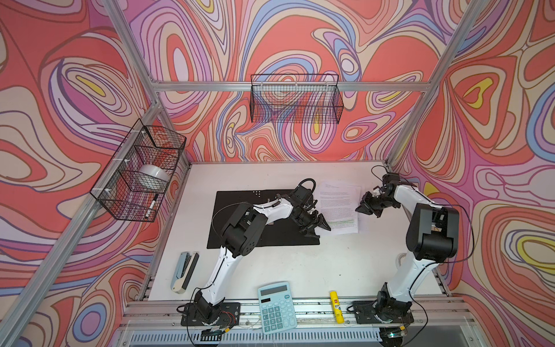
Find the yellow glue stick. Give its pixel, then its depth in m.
(340, 318), 0.721 m
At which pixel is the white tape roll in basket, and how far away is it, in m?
(151, 172), 0.751 m
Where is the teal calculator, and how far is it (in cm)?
(276, 303), 75.0 cm
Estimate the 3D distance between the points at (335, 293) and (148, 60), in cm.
116.0
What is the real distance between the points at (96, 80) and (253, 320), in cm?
93.2
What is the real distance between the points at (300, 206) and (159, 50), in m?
0.82
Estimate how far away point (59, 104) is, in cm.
54.4
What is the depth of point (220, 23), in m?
0.78
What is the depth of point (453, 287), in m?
0.82
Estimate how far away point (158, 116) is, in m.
1.00
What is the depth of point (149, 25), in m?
0.77
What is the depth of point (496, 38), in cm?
66.4
